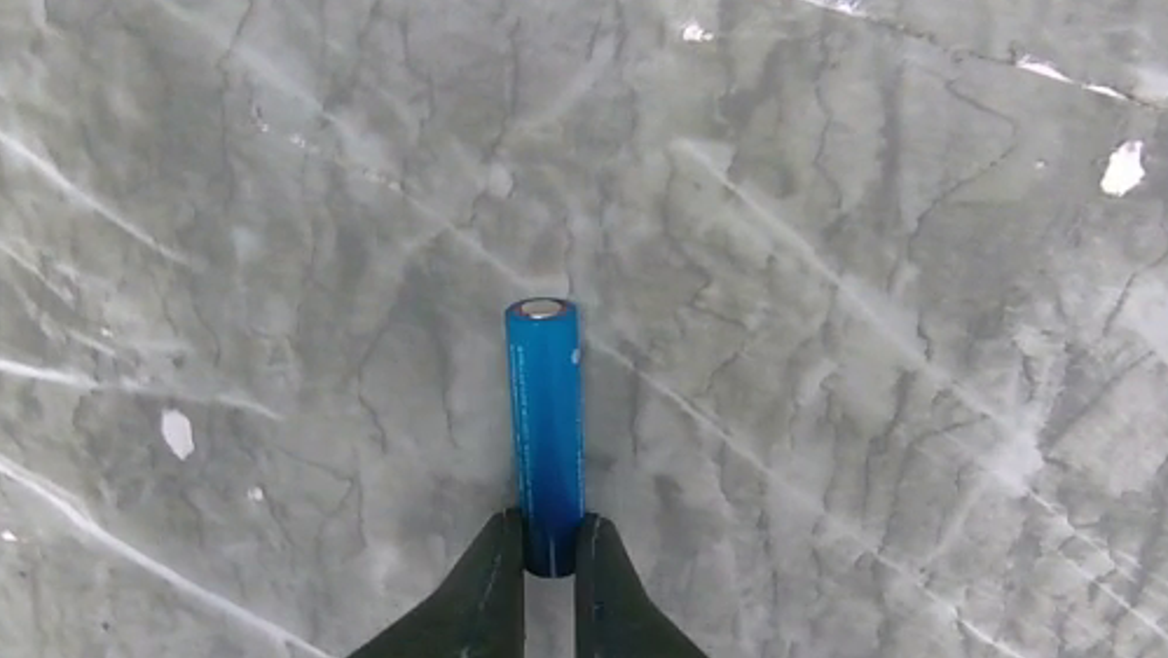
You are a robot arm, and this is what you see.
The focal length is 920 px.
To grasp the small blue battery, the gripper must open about 1 cm.
